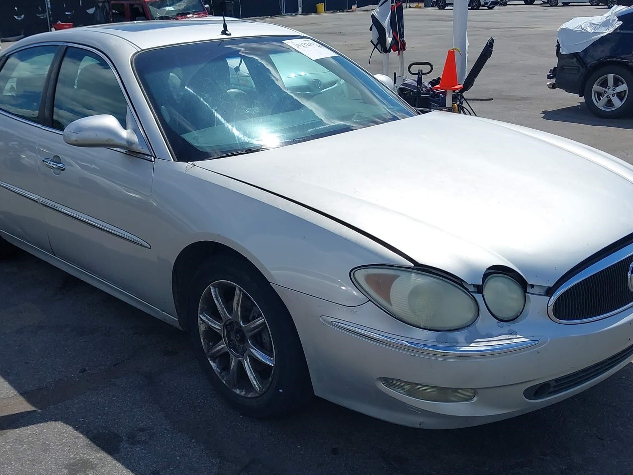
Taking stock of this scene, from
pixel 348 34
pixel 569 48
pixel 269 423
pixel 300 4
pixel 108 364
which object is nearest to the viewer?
pixel 269 423

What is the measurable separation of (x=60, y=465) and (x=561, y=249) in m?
2.15

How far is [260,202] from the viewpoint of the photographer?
306 centimetres

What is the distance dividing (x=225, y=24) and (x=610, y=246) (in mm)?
2554

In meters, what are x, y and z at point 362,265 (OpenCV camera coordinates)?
(0.17, 0.10, 2.71)

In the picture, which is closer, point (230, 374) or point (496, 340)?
point (496, 340)

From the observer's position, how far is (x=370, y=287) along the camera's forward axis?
2698 millimetres

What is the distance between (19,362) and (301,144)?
191cm

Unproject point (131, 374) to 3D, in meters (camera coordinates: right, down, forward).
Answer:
(-0.95, 0.70, 3.79)

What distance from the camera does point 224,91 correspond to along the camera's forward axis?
3.83 meters

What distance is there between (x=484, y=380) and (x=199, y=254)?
55.6 inches

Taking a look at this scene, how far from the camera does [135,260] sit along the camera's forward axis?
3.72 metres

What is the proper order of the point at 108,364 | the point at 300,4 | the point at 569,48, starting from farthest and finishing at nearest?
the point at 300,4 → the point at 569,48 → the point at 108,364

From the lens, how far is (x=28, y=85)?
4.59m

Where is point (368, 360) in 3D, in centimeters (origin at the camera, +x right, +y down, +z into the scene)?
(19, 44, 272)

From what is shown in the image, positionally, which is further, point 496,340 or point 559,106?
point 559,106

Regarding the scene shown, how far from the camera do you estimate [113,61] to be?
12.8 ft

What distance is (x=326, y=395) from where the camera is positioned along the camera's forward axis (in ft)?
9.69

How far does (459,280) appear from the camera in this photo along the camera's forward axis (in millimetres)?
2635

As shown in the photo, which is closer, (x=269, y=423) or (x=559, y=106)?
(x=269, y=423)

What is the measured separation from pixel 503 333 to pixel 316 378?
744mm

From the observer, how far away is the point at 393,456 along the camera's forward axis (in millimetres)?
3063

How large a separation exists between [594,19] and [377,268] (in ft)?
30.6
